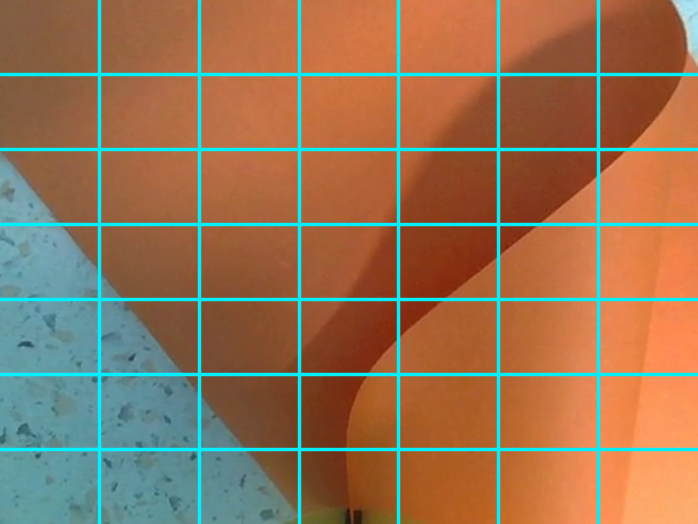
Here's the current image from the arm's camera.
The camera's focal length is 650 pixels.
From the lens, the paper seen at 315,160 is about 102 millimeters away.
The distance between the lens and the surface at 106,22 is 100 millimeters.
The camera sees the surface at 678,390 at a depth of 106 millimeters.
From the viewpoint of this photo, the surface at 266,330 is 103 millimeters away.
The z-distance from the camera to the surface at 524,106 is 103 millimeters.
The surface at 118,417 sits 103 millimeters from the camera.
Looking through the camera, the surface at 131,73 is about 100 millimeters away.
